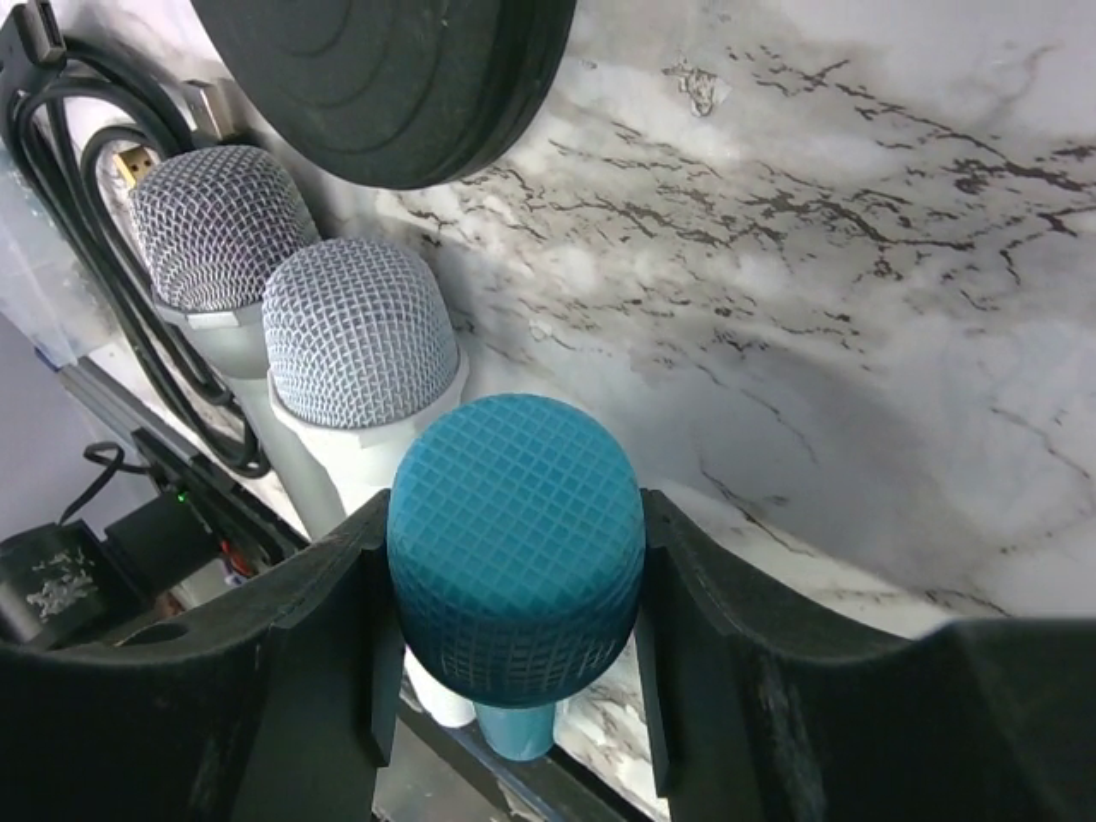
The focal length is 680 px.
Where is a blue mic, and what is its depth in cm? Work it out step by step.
Location: (516, 509)
Edges: (393, 585), (641, 569)
Size in the image = sqrt((641 - 393)^2 + (585 - 569)^2) = 249 px
Physical size: about 4.1 cm
Depth = focal length * physical size / size in the image = 680 * 4.1 / 249 = 11.2 cm
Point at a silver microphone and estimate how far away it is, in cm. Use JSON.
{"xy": [223, 214], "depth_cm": 16.3}
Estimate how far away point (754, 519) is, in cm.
14.8
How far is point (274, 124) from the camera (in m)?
0.158
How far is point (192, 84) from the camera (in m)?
0.187
